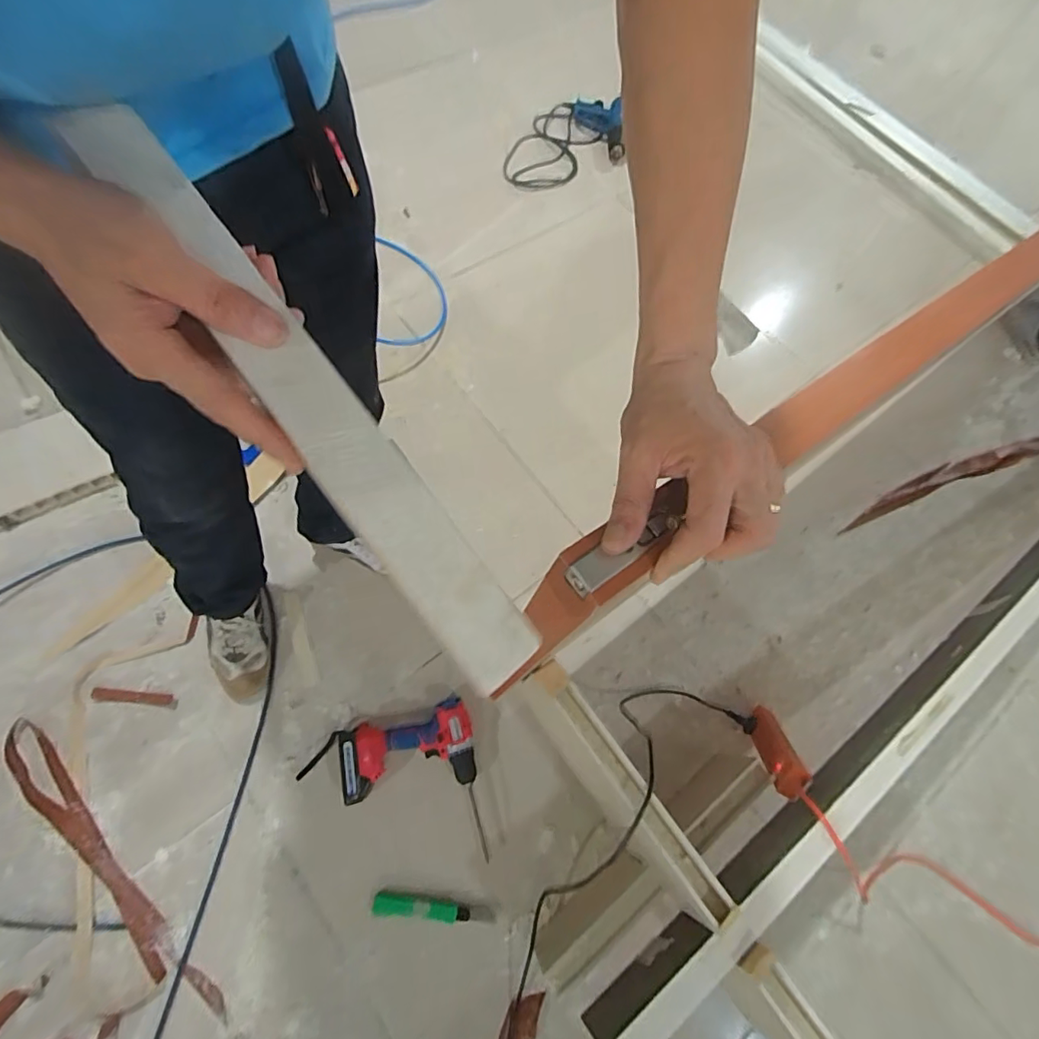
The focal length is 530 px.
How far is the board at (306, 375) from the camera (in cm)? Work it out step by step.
Edges: (81, 113), (517, 675)
Actual size ≈ 37.4 cm
Apparent size = √((517 − 81)² + (675 − 113)²) = 711 px
Depth = focal length × actual size ÷ apparent size = 530 × 37.4 ÷ 711 = 27.9 cm
